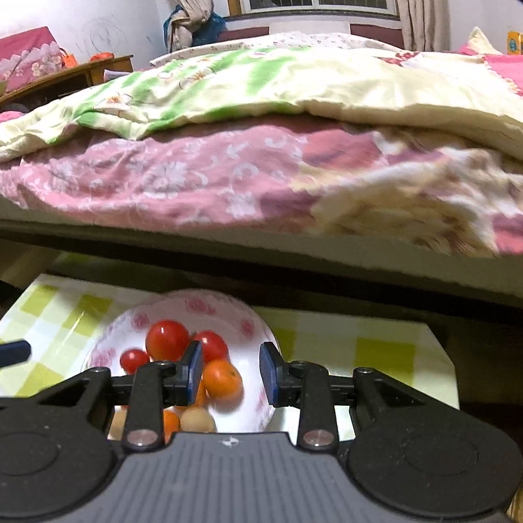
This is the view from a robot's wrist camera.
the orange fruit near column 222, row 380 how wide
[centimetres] approximately 2.9 centimetres
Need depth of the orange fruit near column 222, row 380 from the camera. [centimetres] approximately 21.9 centimetres
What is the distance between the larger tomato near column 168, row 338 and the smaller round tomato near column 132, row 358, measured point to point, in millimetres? approximately 40 millimetres
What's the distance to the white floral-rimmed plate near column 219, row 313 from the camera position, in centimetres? approximately 28.4 centimetres
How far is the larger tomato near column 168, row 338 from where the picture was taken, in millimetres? approximately 249 millimetres
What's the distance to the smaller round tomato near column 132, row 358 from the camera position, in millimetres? approximately 252 millimetres
